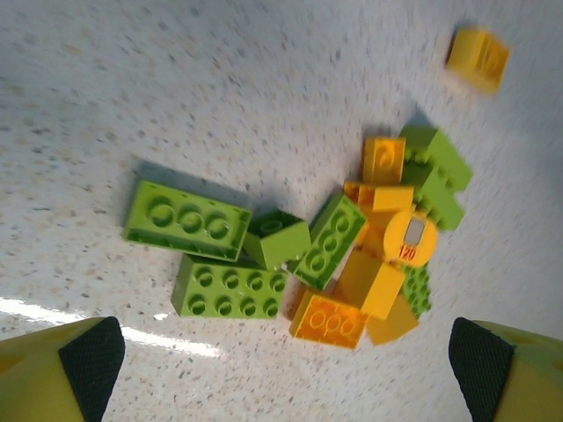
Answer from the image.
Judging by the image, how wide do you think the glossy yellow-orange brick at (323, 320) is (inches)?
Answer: 1.2 inches
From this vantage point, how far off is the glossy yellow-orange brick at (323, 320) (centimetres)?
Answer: 23.7 centimetres
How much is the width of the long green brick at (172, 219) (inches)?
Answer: 1.2 inches
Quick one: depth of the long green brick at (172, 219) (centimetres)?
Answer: 17.7 centimetres
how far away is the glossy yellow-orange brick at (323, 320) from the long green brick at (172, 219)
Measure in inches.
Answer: 5.0 inches
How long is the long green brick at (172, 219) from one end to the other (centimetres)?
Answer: 6.3 centimetres
